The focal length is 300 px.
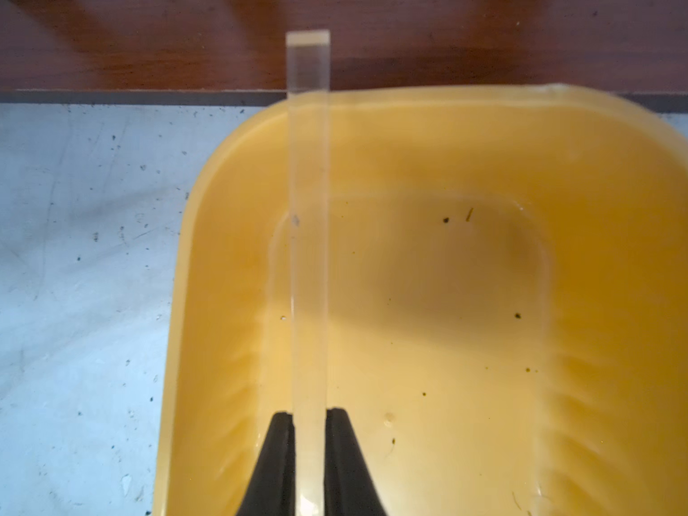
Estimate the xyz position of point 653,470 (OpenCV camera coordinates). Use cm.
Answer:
(9.9, 6.4, 11.2)

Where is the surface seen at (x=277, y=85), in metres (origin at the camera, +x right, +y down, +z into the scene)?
(-0.037, -0.087, 0.158)

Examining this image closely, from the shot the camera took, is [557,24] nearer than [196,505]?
No

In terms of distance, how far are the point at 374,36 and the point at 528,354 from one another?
0.533 feet

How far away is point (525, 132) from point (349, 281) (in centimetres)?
9.2

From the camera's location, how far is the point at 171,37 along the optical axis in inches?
6.46

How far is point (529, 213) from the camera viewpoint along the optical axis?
155 mm

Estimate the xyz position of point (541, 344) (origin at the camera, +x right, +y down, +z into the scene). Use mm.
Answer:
(90, 37, 153)

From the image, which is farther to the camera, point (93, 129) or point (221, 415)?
point (93, 129)

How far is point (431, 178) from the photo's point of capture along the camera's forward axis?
15.1 centimetres

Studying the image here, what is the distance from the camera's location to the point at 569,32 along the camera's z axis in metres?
0.149

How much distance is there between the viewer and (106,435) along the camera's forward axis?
0.169 metres

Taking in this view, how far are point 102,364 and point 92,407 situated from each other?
2.5 centimetres

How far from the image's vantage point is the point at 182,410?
0.335 feet

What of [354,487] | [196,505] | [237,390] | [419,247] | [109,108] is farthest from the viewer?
[109,108]

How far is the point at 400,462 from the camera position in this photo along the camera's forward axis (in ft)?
0.501

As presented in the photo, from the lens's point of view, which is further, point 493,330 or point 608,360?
point 493,330

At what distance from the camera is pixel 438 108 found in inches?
4.06

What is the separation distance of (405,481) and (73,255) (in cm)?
23.2

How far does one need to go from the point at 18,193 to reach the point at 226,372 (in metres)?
0.206

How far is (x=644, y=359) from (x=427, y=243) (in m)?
0.083

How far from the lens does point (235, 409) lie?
0.137 metres

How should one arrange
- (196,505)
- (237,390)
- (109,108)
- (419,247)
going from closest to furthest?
(196,505), (237,390), (419,247), (109,108)
